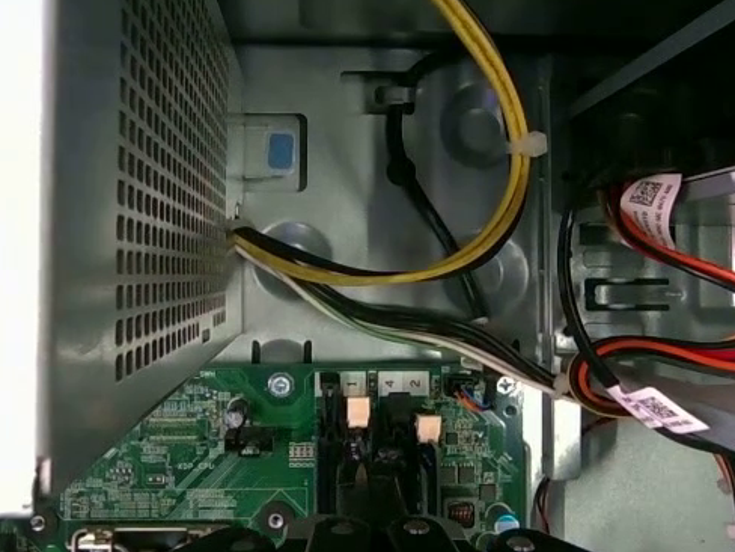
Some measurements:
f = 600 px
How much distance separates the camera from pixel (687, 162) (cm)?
It's roughly 13.8 cm from the lens.
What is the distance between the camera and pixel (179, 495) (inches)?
7.4 in from the camera.
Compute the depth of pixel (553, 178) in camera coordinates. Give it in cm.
It's roughly 20.7 cm from the lens.
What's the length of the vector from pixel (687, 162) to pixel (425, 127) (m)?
0.091 m
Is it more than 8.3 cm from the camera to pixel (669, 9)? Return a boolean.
true
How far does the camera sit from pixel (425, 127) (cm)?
Looks like 20.7 cm.
